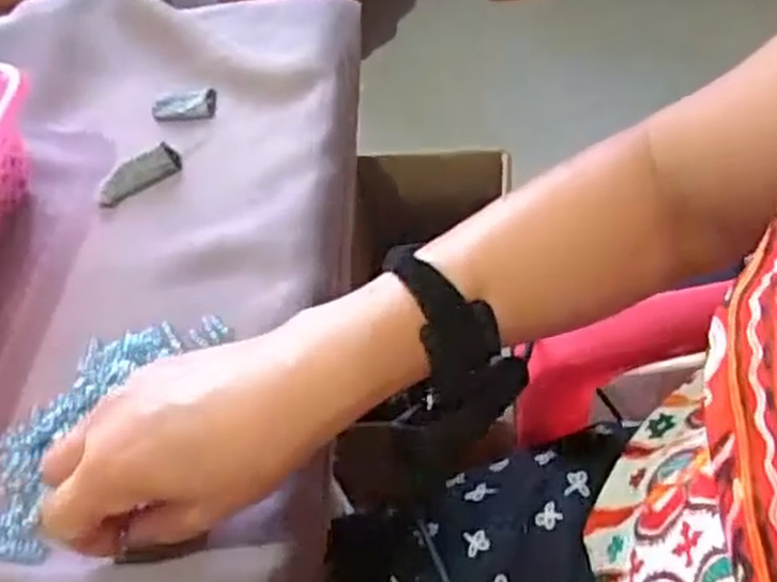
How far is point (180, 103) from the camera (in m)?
0.589
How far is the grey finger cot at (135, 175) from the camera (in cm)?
55.4
